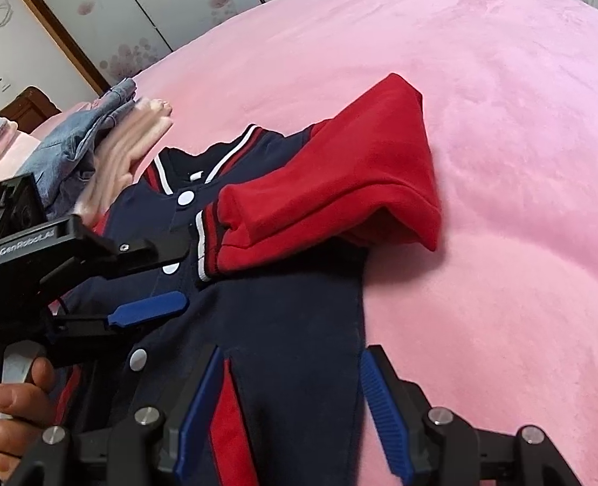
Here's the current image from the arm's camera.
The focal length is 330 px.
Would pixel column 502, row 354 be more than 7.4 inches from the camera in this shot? no
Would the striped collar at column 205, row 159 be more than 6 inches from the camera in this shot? yes
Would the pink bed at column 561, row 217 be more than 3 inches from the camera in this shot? yes
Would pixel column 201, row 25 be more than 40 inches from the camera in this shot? yes
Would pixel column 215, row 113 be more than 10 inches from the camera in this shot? yes
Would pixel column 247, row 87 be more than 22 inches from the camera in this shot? no
